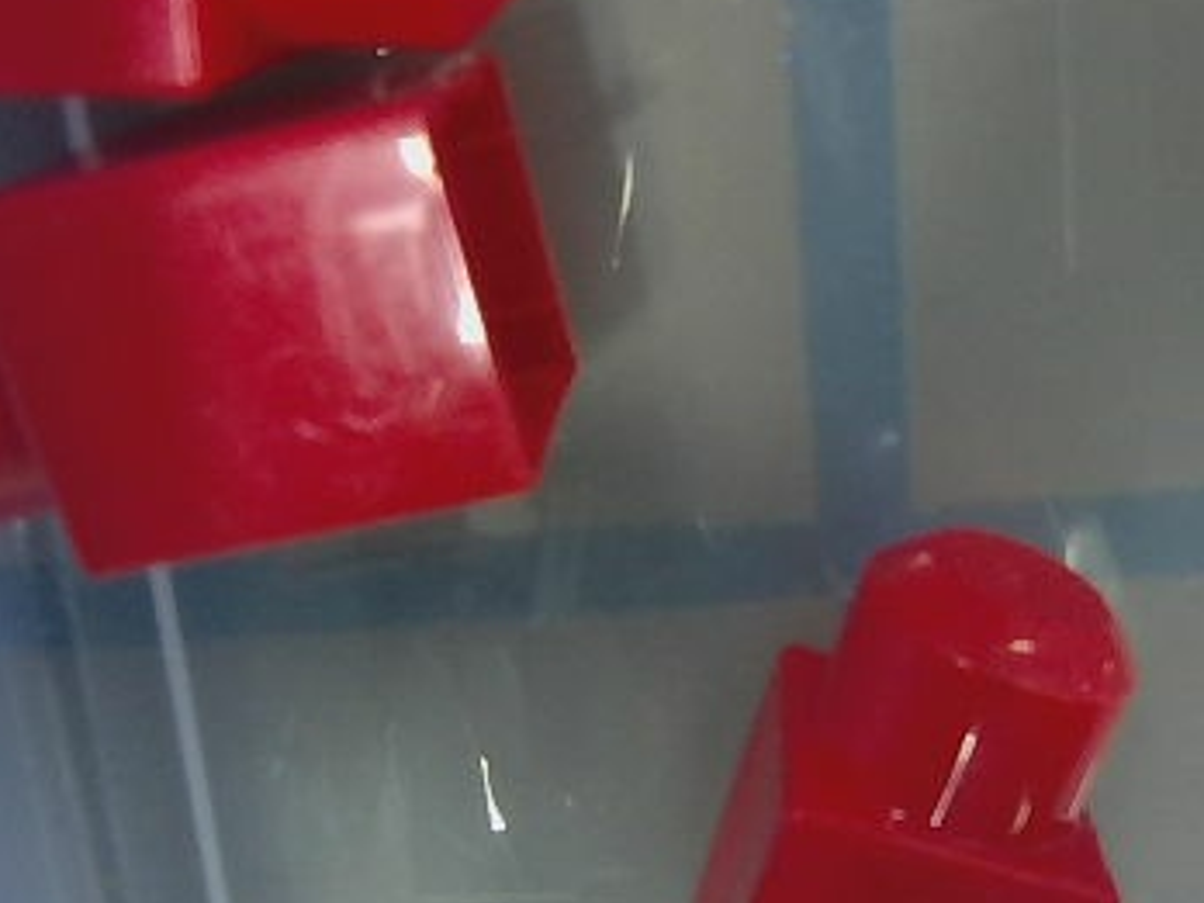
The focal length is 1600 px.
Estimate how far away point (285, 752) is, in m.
0.17
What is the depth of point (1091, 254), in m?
0.16
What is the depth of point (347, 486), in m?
0.12
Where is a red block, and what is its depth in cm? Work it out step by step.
Position in the image: (268, 330)
Edge pixels: (143, 144), (235, 549)
Size in pixels = √((235 − 143)² + (549 − 144)²) = 415 px
Physical size ≈ 3.2 cm
Depth = focal length × physical size / size in pixels = 1600 × 3.2 / 415 = 12.3 cm
